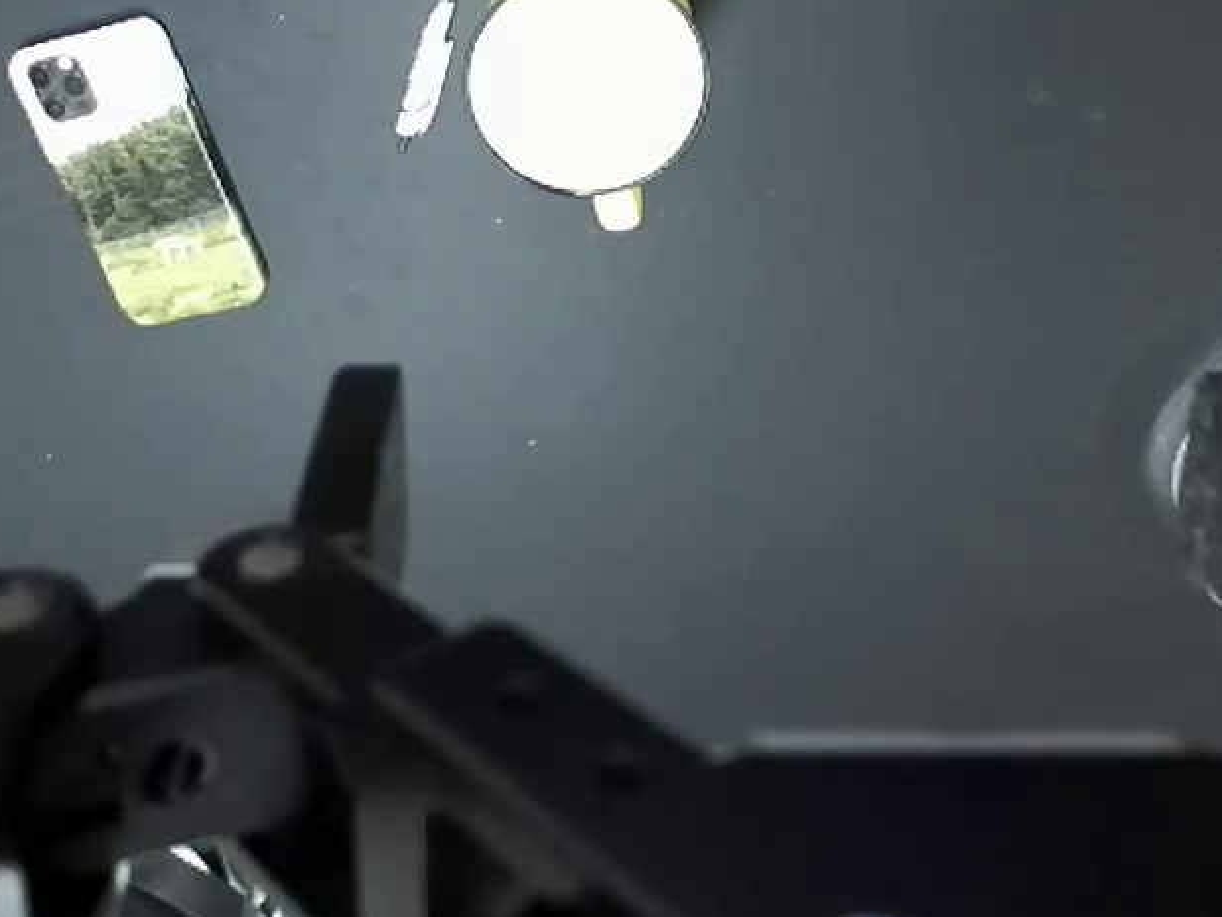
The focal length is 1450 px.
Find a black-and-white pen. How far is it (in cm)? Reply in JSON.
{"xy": [426, 54], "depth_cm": 65.0}
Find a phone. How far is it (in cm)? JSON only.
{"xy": [140, 172], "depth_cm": 68.3}
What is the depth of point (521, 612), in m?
0.81
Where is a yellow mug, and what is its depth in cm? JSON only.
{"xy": [588, 81], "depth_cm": 55.7}
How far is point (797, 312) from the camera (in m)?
0.71
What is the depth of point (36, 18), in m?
0.65
